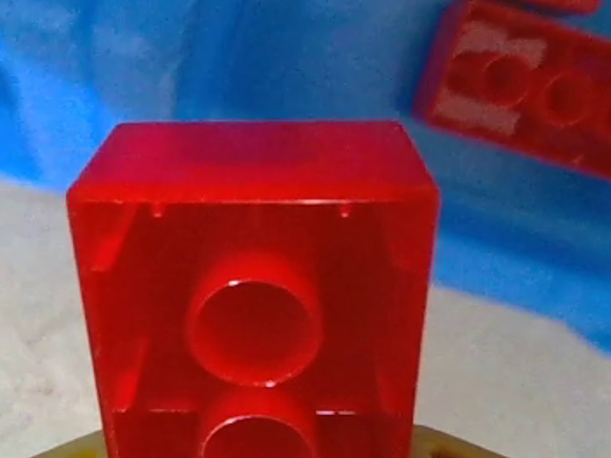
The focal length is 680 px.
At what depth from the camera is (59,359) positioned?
20.5cm

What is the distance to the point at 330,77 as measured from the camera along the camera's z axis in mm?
187

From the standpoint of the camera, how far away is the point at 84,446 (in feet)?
0.27

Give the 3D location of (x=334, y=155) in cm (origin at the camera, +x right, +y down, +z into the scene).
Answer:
(0.3, -0.8, 7.0)

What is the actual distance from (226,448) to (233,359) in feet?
0.04

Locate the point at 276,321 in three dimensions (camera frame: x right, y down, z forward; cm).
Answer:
(-0.3, 0.9, 6.6)

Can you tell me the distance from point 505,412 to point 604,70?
109 millimetres

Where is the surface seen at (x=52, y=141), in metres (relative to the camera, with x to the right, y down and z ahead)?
(-0.041, -0.014, 0.107)

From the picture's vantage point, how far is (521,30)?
167mm

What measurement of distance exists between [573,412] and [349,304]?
0.597ft

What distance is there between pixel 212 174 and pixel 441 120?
0.386 ft

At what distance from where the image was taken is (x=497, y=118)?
0.566 ft

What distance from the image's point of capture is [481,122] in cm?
17.2

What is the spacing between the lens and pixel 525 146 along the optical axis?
0.17 metres

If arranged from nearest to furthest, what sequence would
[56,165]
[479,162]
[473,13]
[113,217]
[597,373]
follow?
1. [113,217]
2. [56,165]
3. [473,13]
4. [479,162]
5. [597,373]

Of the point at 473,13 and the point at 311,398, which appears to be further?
the point at 473,13

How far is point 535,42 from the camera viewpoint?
16.8 centimetres

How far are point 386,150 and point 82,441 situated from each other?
0.05 meters

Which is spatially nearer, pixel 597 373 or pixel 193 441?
pixel 193 441

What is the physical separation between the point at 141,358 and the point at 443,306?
15.4 centimetres

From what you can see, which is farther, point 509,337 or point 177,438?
point 509,337

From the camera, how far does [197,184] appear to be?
6.2 centimetres

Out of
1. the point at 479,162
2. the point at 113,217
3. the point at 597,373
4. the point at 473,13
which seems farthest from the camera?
the point at 597,373
